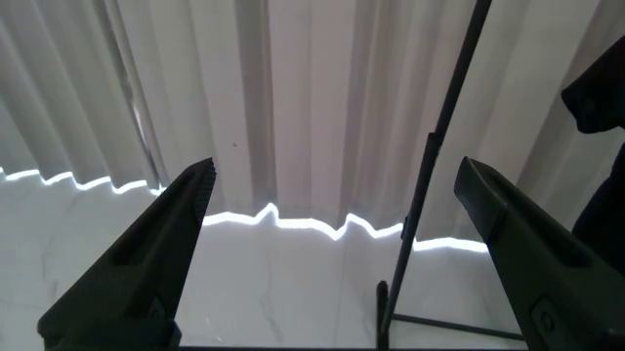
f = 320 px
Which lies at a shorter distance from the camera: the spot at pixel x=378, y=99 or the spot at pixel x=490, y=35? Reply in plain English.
The spot at pixel x=490, y=35, by the look of it.
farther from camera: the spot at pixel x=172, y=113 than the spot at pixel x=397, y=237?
no
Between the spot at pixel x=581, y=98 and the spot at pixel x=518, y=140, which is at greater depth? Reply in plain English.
My answer is the spot at pixel x=518, y=140.
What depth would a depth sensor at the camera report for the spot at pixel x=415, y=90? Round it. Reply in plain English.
103 cm.
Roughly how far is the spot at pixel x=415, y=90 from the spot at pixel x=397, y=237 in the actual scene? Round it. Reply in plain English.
Roughly 61 cm in a straight line.
